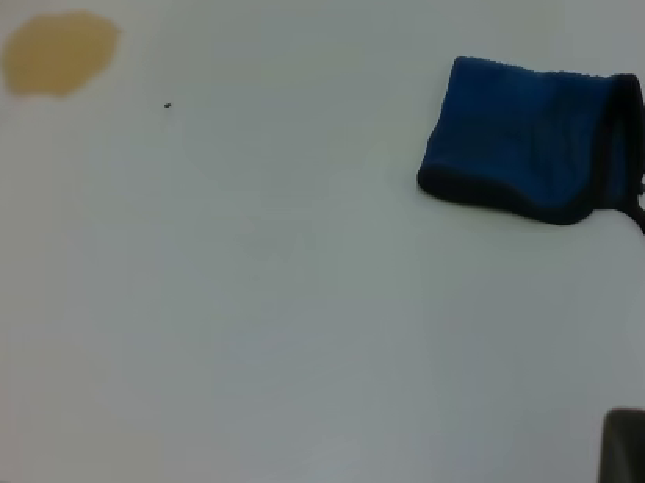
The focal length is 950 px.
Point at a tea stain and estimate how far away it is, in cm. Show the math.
Location: (50, 58)
Endpoints: (2, 53), (113, 53)
Size in the image = 113 - 2 = 111 px
Real size ≈ 7.1 cm
Depth = focal length · real size / size in the image = 950 · 7.1 / 111 = 60.8 cm
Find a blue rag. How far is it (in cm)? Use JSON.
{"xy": [544, 146], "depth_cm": 57.2}
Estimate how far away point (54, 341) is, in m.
0.514
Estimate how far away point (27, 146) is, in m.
0.583
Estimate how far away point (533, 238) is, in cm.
54.7
